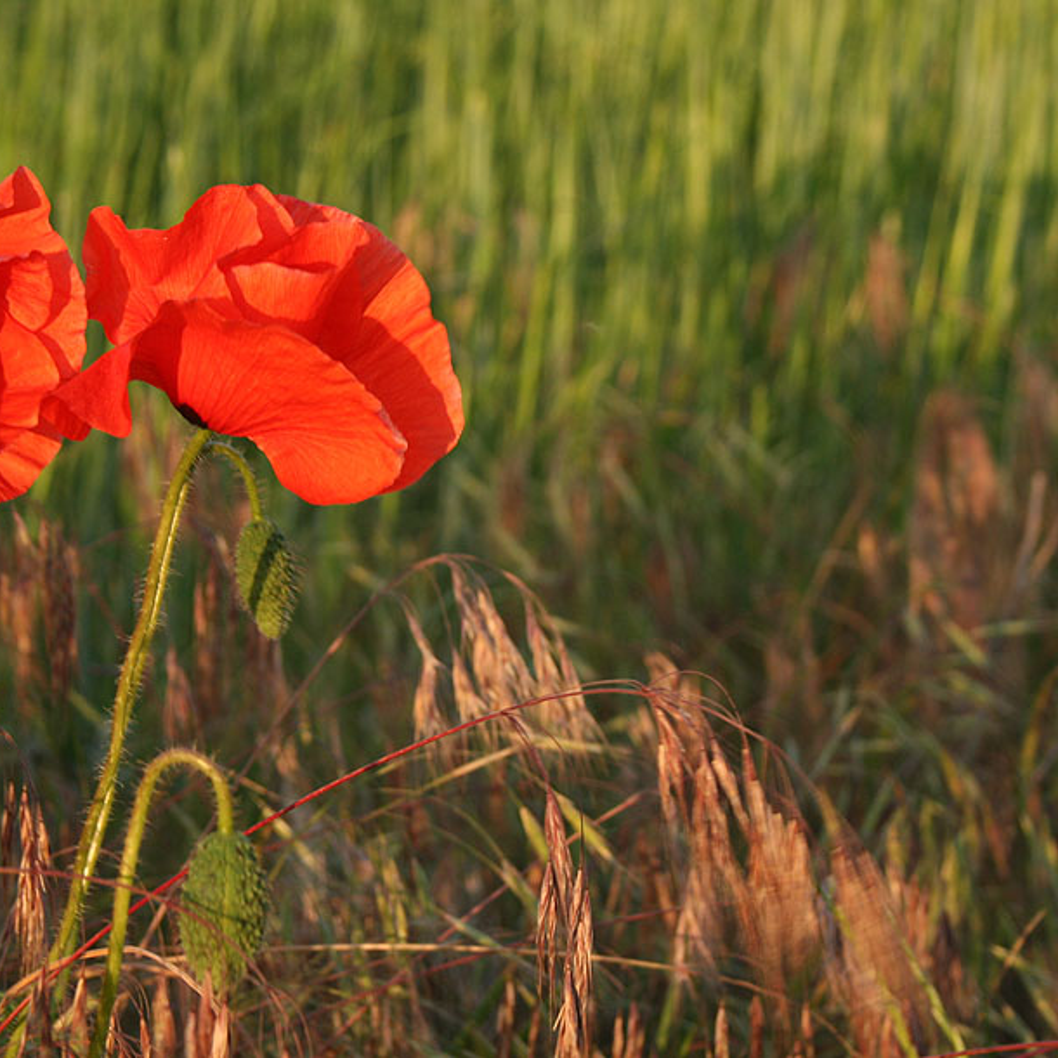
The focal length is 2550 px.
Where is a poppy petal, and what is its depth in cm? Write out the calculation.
Position in the image: (384, 332)
Edge pixels: (321, 207), (443, 453)
Size in pixels = √((443 - 321)² + (453 - 207)²) = 275 px
Physical size ≈ 4.2 cm
Depth = focal length × physical size / size in pixels = 2550 × 4.2 / 275 = 38.9 cm
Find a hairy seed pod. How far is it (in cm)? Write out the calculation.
Position in the image: (222, 909)
Edge pixels: (215, 992), (229, 835)
Size in pixels = √((229 - 215)² + (992 - 835)²) = 158 px
Physical size ≈ 2.3 cm
Depth = focal length × physical size / size in pixels = 2550 × 2.3 / 158 = 37.1 cm
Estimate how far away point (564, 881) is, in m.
0.40
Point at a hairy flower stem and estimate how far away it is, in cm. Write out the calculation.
Position in the image: (125, 706)
Edge pixels: (58, 1003), (203, 431)
Size in pixels = √((203 - 58)² + (1003 - 431)²) = 590 px
Physical size ≈ 8.7 cm
Depth = focal length × physical size / size in pixels = 2550 × 8.7 / 590 = 37.6 cm
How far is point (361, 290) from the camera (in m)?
0.39
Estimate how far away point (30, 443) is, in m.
0.39
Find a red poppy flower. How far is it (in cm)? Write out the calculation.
Position in the image: (274, 339)
Edge pixels: (84, 259), (462, 418)
Size in pixels = √((462 - 84)² + (418 - 259)²) = 410 px
Physical size ≈ 6.1 cm
Depth = focal length × physical size / size in pixels = 2550 × 6.1 / 410 = 37.9 cm
